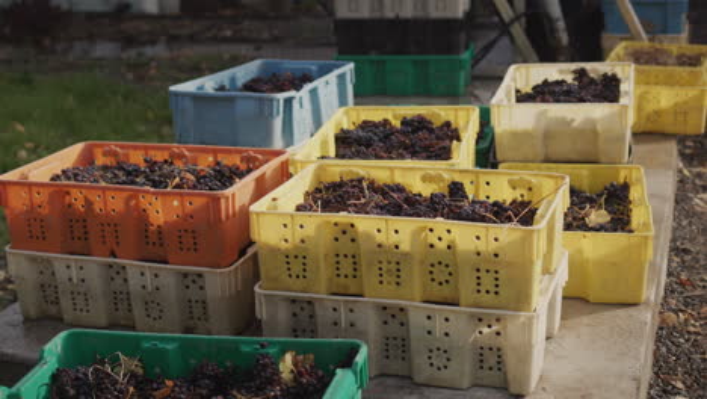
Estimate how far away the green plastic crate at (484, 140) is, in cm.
478.9
